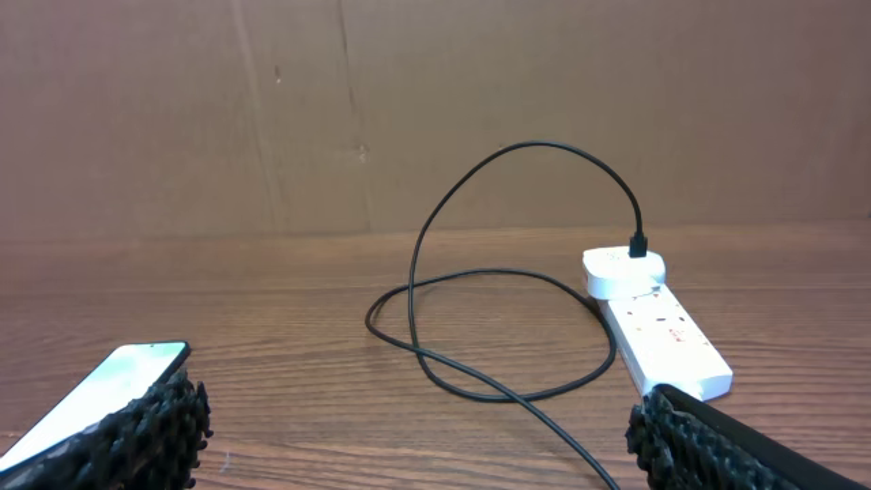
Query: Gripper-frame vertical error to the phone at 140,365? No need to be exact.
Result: Down by 0.20 meters
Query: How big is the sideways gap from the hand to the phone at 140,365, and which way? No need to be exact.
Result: Left by 0.27 meters
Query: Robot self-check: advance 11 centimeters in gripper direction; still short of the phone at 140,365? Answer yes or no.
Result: Yes
